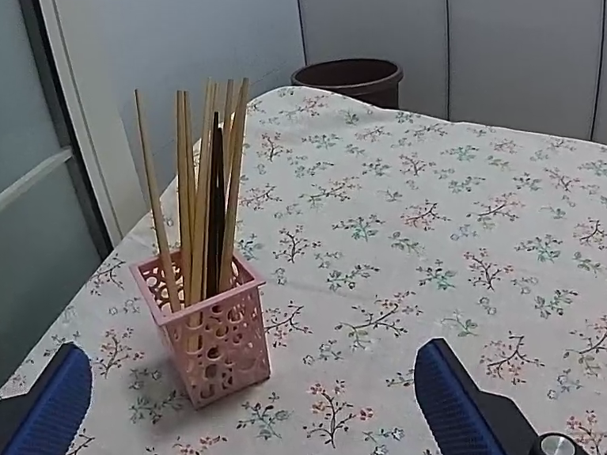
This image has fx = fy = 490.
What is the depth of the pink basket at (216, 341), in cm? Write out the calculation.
Actual span ≈ 7.1 cm
Edges: (163, 337), (259, 296)
Apparent span = √((259 - 163)² + (337 - 296)²) = 104 px
Distance = focal length × actual span / apparent span = 490 × 7.1 / 104 = 33.5 cm
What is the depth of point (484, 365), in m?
0.35
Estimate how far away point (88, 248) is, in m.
0.56
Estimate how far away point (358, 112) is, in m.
0.74
